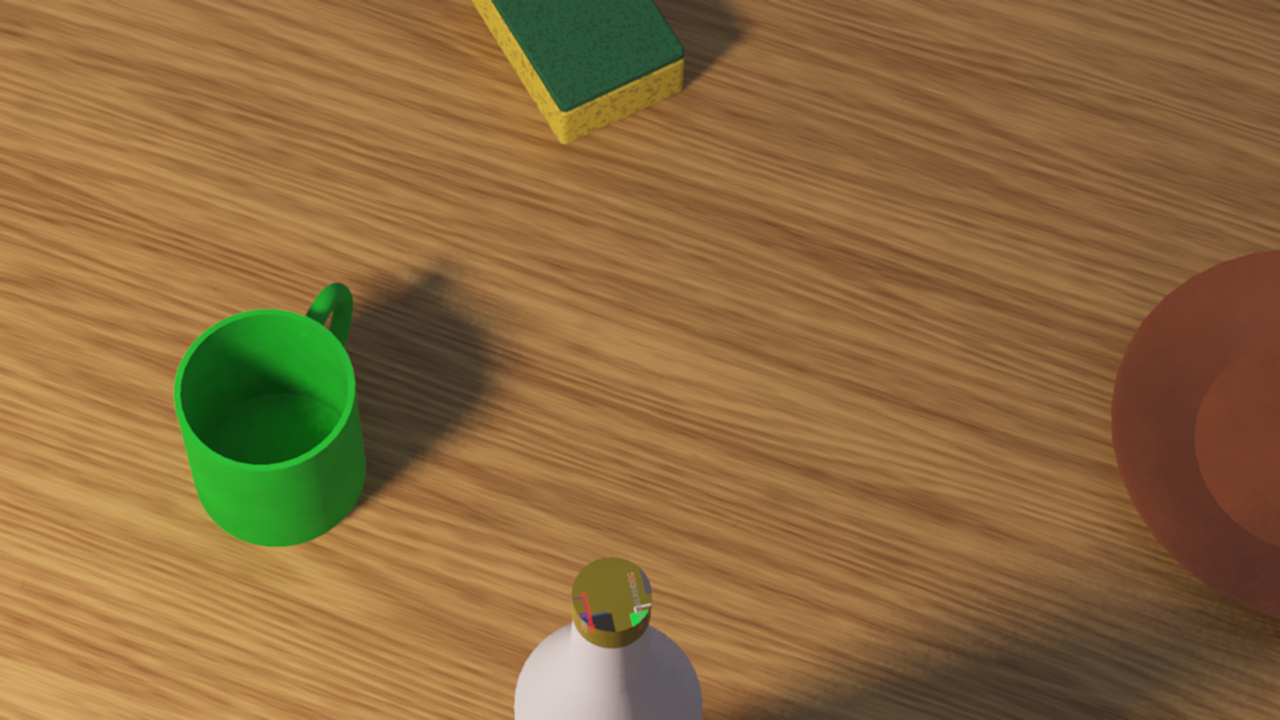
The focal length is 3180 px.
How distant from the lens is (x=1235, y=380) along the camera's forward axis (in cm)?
155.9

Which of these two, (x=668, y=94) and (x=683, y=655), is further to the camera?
(x=668, y=94)

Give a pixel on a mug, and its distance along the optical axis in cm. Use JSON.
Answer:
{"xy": [274, 416], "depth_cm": 154.0}

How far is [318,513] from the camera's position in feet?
4.901

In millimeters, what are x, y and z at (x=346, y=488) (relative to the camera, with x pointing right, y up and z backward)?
(-138, -61, -1499)

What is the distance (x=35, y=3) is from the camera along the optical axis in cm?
164.8

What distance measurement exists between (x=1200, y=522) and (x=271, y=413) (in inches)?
17.71

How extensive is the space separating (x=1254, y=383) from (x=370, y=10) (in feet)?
1.608

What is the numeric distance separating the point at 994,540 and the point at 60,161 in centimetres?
50.6

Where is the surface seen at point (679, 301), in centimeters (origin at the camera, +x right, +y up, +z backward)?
(2.0, 2.9, -157.7)

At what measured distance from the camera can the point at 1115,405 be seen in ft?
5.030

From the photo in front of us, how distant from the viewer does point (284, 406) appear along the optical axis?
1543 mm

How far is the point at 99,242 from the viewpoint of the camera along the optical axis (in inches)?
62.43

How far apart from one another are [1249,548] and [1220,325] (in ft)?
0.387

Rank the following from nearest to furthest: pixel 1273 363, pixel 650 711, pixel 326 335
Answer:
pixel 650 711, pixel 326 335, pixel 1273 363

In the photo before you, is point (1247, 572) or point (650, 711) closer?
point (650, 711)

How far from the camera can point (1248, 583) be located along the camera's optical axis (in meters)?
1.497

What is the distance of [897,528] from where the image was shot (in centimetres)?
152.4
